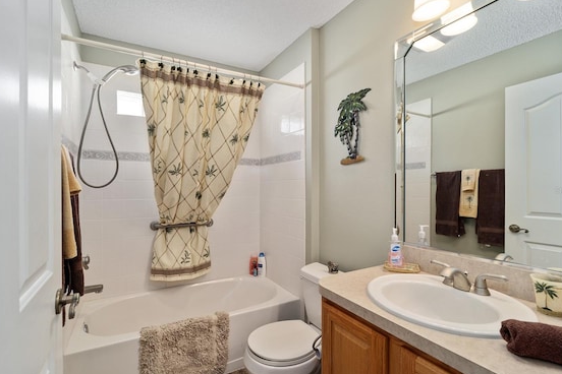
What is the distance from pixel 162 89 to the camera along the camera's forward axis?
1.80 metres

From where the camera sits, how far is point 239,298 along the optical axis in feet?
7.96

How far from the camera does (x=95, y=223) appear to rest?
6.41 feet

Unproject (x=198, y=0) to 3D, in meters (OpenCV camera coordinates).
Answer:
(-0.53, -1.17, 1.64)

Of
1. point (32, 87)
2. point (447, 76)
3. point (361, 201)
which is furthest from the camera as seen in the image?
point (361, 201)

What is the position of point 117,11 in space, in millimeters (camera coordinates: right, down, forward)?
(-1106, -1183, 1724)

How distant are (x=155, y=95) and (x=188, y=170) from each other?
57cm

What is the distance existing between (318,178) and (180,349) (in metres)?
1.47

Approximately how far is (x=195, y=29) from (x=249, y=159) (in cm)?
117

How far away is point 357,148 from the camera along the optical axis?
169cm

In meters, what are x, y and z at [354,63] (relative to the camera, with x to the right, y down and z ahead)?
(0.47, -0.79, 1.73)

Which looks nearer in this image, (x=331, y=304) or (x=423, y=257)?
(x=331, y=304)

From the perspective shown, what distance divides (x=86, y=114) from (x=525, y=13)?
260 centimetres

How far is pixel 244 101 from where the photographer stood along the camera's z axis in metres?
2.08

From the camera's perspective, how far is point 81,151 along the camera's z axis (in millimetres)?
1908

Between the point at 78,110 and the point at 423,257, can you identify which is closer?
the point at 423,257

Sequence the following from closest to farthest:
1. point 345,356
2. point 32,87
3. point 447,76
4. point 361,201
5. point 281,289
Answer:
point 32,87 → point 345,356 → point 447,76 → point 361,201 → point 281,289

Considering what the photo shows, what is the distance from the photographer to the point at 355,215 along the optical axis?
1712mm

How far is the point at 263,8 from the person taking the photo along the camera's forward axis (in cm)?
173

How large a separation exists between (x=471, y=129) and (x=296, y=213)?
50.3 inches

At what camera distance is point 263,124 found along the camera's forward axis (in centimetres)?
264

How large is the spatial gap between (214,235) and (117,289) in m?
0.88
